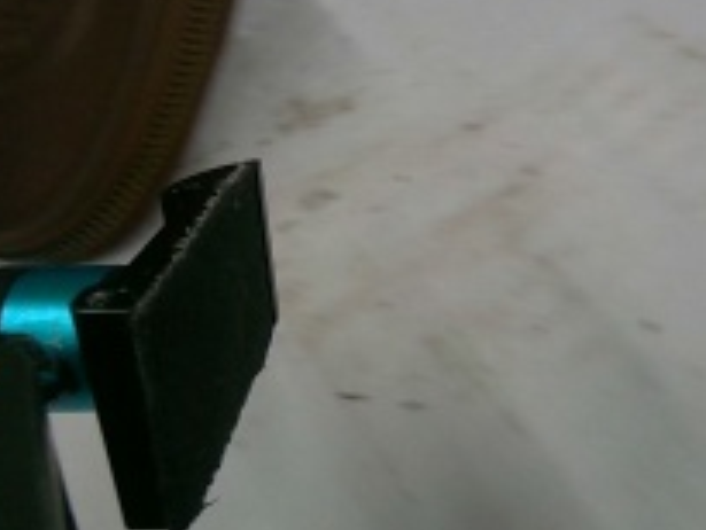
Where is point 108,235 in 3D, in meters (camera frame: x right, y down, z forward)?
(-0.054, -0.007, 0.179)

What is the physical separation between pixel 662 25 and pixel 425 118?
0.221 feet

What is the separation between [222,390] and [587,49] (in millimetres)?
140

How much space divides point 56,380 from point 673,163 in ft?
0.435

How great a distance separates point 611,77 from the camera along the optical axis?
7.09 inches

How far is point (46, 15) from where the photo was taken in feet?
0.557

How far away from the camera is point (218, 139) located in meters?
0.204

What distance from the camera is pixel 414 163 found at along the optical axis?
181 mm

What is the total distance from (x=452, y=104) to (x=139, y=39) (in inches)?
2.94

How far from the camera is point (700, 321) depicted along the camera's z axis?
0.451 ft

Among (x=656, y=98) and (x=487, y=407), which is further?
(x=656, y=98)

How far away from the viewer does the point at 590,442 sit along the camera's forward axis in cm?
13.1

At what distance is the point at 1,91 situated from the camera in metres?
0.173

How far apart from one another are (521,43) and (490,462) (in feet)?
0.379

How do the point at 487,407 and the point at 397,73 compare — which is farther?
the point at 397,73

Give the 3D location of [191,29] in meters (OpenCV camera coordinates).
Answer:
(-0.035, -0.052, 0.170)

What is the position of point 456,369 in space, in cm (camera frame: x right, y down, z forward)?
(2.1, 2.1, 14.7)

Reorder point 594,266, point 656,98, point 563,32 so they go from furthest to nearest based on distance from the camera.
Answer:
point 563,32
point 656,98
point 594,266

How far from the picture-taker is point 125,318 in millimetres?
76

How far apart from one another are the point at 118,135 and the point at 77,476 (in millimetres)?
69

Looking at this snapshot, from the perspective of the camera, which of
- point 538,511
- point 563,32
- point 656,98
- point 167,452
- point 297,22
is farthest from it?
point 297,22

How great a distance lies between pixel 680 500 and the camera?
4.77 inches

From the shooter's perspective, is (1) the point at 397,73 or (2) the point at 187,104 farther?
(1) the point at 397,73
